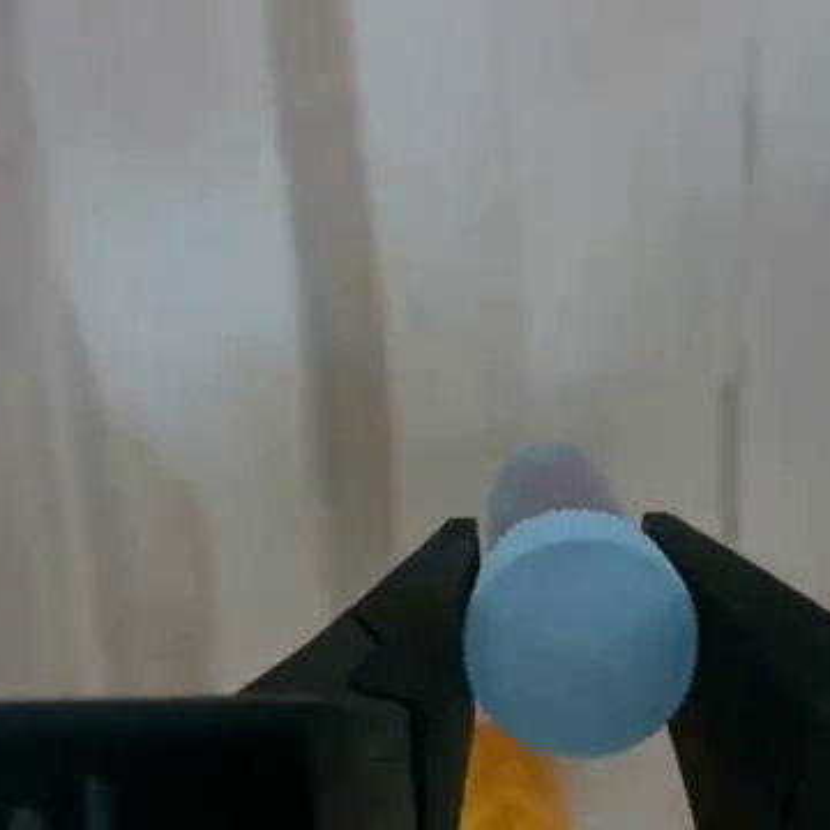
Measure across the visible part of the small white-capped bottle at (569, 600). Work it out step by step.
Physical size: about 2.3 cm
Endpoints: (478, 582), (695, 626)
Size in pixels = sqrt((695 - 478)^2 + (626 - 582)^2) = 221 px
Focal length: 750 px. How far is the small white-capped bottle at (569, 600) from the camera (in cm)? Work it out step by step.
Depth = focal length * physical size / size in pixels = 750 * 2.3 / 221 = 7.8 cm
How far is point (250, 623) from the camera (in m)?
0.156
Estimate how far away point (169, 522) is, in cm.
15.2
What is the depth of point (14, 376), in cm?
14.6
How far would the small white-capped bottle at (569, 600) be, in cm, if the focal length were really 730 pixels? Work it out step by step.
Depth = focal length * physical size / size in pixels = 730 * 2.3 / 221 = 7.6 cm
